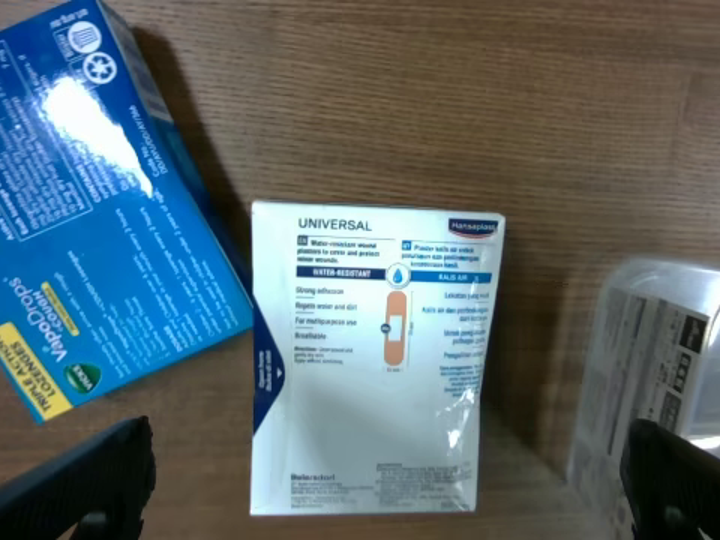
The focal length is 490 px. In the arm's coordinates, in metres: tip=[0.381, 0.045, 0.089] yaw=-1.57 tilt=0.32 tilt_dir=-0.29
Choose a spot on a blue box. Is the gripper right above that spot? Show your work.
Blue box: pixel (57, 219)
Spot straight below the gripper: (370, 348)
Gap right in the picture ~ -0.097 m
Gap up in the picture ~ 0.040 m
Picture right, in the arm's axes = (cos(yaw), sin(yaw)) = (cos(-1.57), sin(-1.57)) = (0.001, -1.000)
Picture up, in the arm's axes = (-sin(yaw), cos(yaw)) = (1.000, 0.001)
Move = gap right * picture right + gap up * picture up = -0.097 * (0.001, -1.000) + 0.040 * (1.000, 0.001) = (0.040, 0.097) m
Target = tip + move = (0.381, 0.045) + (0.040, 0.097) = (0.421, 0.142) m
Distance to move = sqrt(0.040**2 + 0.097**2) = 0.105 m
Lined up (within 0.02 m)? 0.105 >= 0.02, so no
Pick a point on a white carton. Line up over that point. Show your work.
White carton: pixel (375, 276)
Spot straight below the gripper: (370, 348)
Gap right in the picture ~ 0.001 m
Gap up in the picture ~ 0.023 m
Picture right, in the arm's axes = (cos(yaw), sin(yaw)) = (cos(-1.57), sin(-1.57)) = (0.001, -1.000)
Picture up, in the arm's axes = (-sin(yaw), cos(yaw)) = (1.000, 0.001)
Move = gap right * picture right + gap up * picture up = 0.001 * (0.001, -1.000) + 0.023 * (1.000, 0.001) = (0.023, -0.001) m
Target = tip + move = (0.381, 0.045) + (0.023, -0.001) = (0.404, 0.044) m
Distance to move = sqrt(0.023**2 + (-0.001)**2) = 0.023 m
Lined up already (within 0.02 m)? 0.023 >= 0.02, so no
